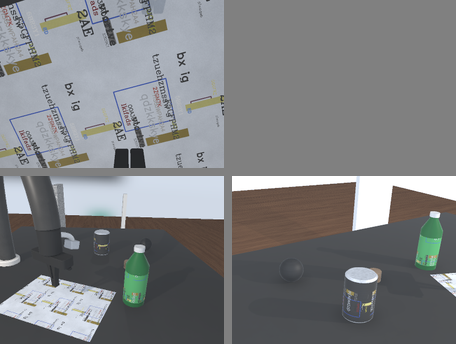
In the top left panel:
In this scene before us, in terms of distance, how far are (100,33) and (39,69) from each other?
62 millimetres

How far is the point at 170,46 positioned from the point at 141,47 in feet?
0.081

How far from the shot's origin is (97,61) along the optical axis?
15.4 centimetres

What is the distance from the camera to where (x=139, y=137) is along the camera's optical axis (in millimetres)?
170

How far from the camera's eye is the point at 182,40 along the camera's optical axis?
14.4 cm

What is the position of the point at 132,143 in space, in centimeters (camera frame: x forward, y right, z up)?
(17.2, 2.1, -5.9)

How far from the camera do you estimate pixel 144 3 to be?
13.9 cm

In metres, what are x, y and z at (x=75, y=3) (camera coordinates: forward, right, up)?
(0.143, -0.029, 0.065)

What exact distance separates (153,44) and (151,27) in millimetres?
14

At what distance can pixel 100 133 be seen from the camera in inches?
6.75

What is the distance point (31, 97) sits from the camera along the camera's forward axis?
0.548 ft

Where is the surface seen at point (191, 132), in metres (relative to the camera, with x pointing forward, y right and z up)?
(0.164, 0.077, -0.047)

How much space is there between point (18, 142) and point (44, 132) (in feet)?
0.093

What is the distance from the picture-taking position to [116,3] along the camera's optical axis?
0.141 meters

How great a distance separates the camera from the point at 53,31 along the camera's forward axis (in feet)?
0.492

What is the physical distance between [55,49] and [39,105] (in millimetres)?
54

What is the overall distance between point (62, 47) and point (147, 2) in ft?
0.262

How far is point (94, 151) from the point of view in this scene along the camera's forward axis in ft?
0.581
